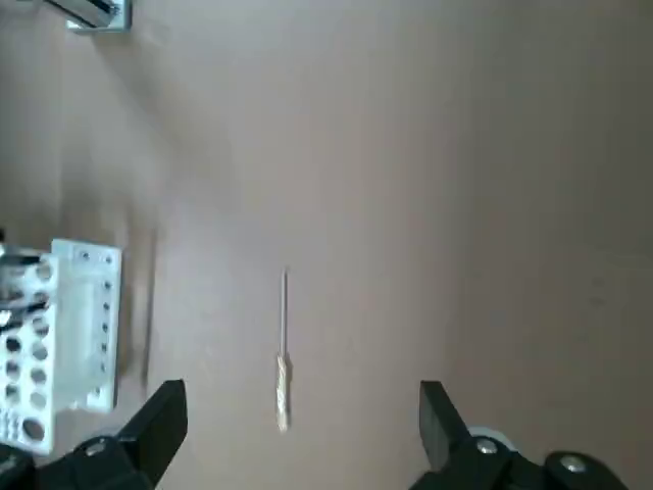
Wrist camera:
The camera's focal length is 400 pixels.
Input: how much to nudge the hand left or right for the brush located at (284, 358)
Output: For the brush located at (284, 358): 4.5 cm left.
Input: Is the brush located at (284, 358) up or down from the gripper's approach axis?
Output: Move the gripper down.
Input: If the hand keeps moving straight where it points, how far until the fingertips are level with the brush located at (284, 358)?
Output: 30.2 cm along the approach axis.
